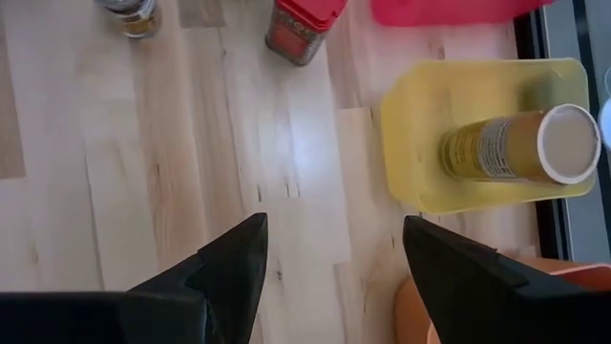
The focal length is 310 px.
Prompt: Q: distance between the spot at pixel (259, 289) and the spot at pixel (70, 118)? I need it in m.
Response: 0.260 m.

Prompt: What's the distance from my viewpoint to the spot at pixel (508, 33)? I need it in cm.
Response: 35.0 cm.

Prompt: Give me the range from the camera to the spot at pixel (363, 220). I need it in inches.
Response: 12.2 in.

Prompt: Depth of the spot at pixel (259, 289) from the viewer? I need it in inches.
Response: 3.7 in.

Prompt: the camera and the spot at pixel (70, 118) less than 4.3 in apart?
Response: No.

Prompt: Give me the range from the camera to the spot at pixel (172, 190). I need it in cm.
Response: 27.3 cm.

